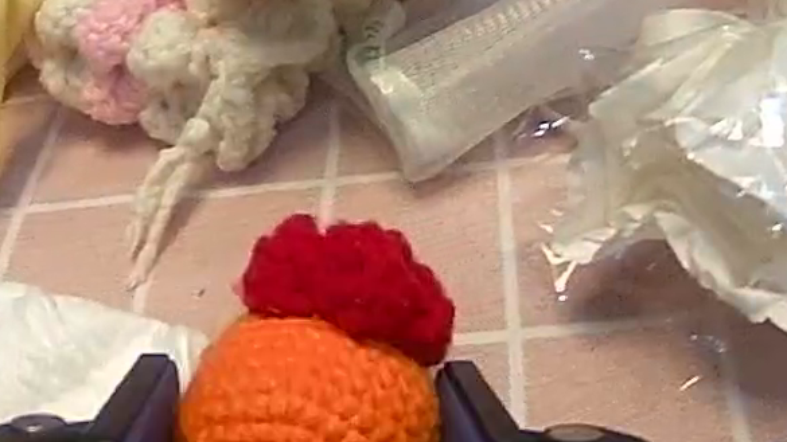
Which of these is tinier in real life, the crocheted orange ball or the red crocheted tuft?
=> The red crocheted tuft.
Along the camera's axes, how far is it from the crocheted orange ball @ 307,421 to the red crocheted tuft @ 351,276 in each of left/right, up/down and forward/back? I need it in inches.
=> 0.2in to the right; 0.7in up; 0.4in forward.
